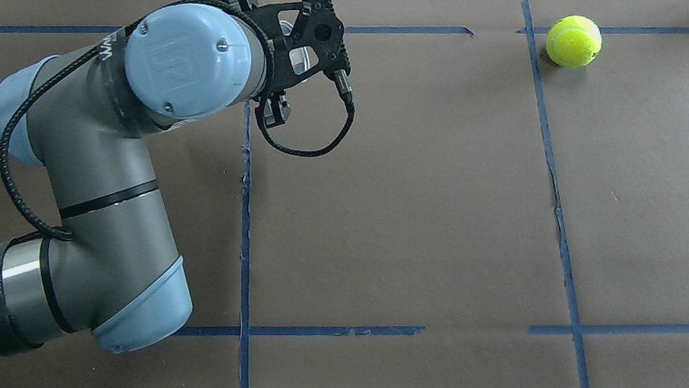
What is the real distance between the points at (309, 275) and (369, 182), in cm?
14.1
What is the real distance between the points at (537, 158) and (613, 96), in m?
0.14
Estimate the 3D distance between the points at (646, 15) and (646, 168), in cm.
23.3
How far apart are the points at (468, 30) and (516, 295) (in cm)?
36.0
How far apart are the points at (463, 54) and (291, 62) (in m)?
0.42
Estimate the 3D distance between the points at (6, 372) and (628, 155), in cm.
82.0
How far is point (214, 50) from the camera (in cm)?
41.2
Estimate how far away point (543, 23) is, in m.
0.90
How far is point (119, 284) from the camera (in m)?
0.45
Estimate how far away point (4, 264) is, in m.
0.45
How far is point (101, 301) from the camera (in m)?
0.45
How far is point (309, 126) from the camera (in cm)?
85.1
